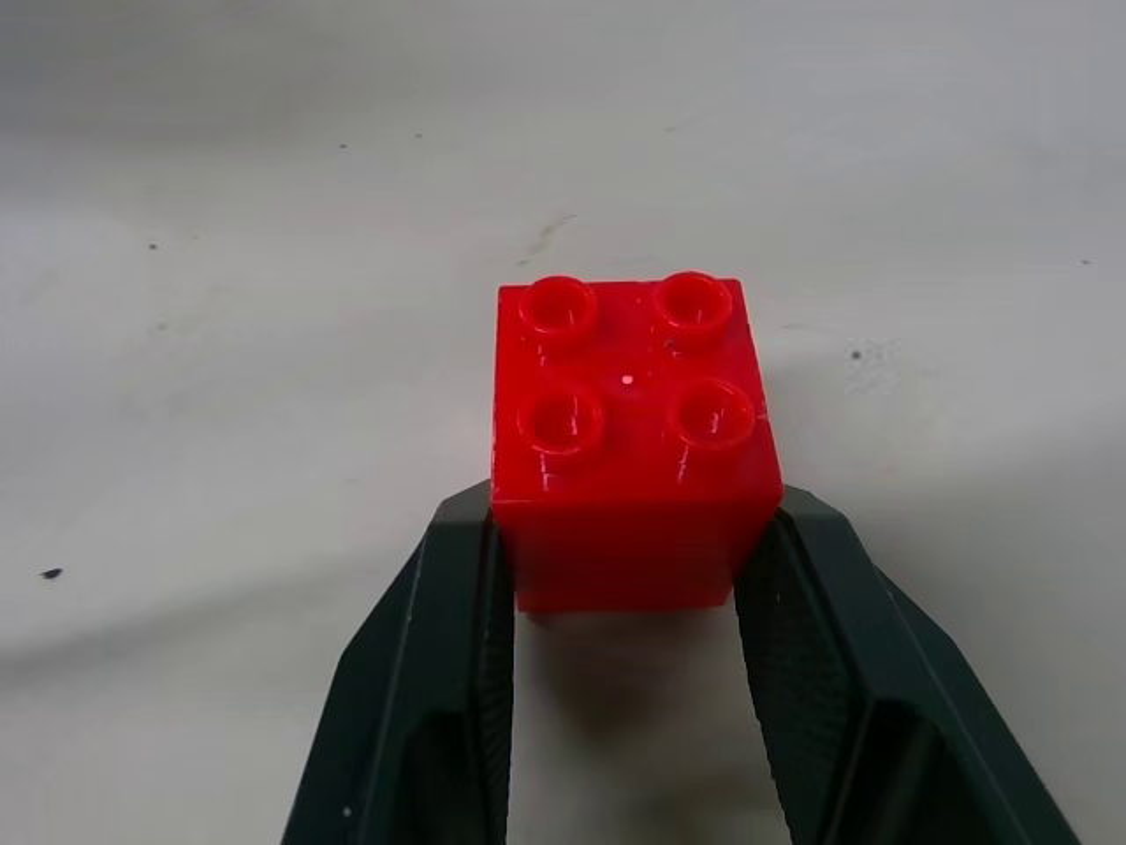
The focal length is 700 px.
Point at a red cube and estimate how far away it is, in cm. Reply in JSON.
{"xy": [632, 451], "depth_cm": 7.6}
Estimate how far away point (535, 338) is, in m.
0.08
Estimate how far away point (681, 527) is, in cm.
7.7
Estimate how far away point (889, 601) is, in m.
0.07
